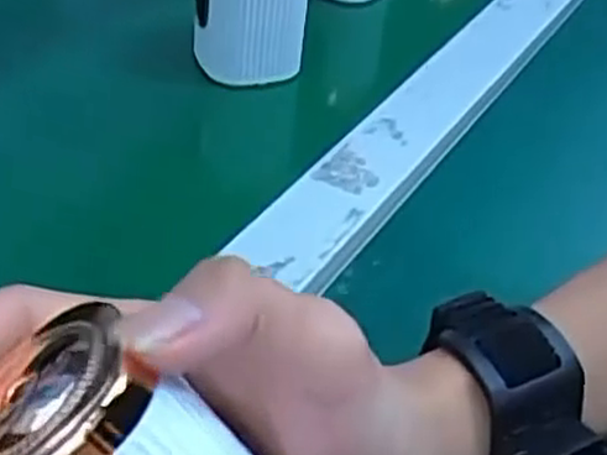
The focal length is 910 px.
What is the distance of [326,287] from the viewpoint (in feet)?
1.210

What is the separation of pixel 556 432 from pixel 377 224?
143 mm

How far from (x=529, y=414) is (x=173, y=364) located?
0.131m

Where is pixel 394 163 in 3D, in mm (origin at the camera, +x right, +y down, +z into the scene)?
(43, -30, 436)

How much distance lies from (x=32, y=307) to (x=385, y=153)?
23.6cm

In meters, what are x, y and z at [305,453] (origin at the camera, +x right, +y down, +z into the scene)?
(0.001, 0.058, 0.228)

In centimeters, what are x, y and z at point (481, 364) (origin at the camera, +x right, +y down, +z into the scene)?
(5.3, 4.1, 27.1)

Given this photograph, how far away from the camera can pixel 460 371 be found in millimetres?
270

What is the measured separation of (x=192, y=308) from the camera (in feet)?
0.637

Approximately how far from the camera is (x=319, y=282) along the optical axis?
36.8 cm

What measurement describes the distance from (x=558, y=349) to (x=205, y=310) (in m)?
0.133

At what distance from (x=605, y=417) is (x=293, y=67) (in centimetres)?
27.0

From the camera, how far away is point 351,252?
15.04 inches

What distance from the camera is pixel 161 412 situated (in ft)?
0.621

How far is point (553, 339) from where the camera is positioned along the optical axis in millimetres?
282

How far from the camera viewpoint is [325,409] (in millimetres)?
219

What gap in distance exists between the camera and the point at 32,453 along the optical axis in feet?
0.590

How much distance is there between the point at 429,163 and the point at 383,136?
26 mm
